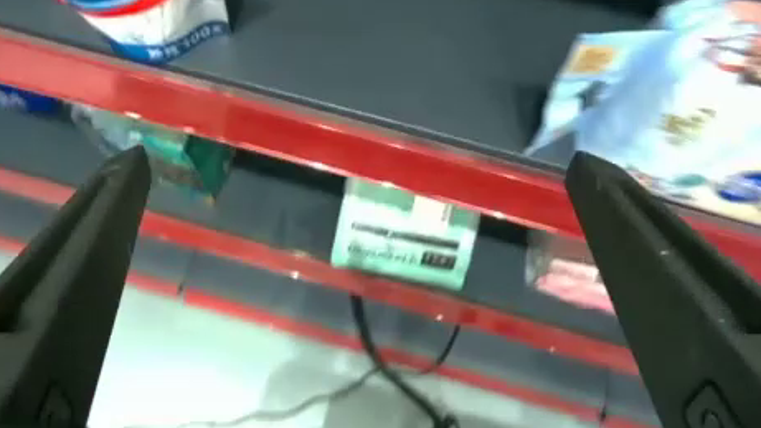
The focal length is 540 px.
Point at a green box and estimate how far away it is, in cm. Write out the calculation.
Location: (405, 232)
Edge pixels: (339, 221), (470, 247)
Size in the image = √((470 − 339)² + (247 − 221)²) = 134 px
Physical size ≈ 17.0 cm
Distance = focal length × physical size ÷ size in the image = 540 × 17.0 ÷ 134 = 68.5 cm
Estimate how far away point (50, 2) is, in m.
0.378
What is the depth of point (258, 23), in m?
0.379
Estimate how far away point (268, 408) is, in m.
1.162
